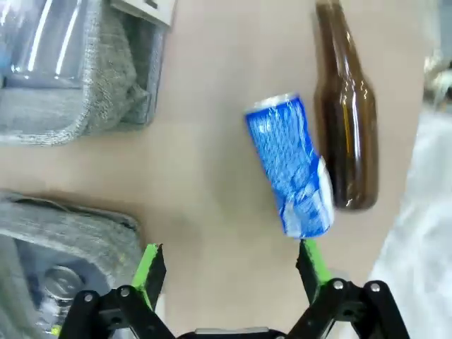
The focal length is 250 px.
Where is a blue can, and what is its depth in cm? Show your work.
Pixel: (291, 167)
Endpoints: (266, 176), (321, 157)
Size in the image = sqrt((321 - 266)^2 + (176 - 157)^2) = 58 px
True size: about 5.1 cm
Depth = focal length * true size / size in the image = 250 * 5.1 / 58 = 22.0 cm
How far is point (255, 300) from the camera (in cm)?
29.8
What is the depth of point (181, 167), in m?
0.25
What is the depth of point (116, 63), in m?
0.15
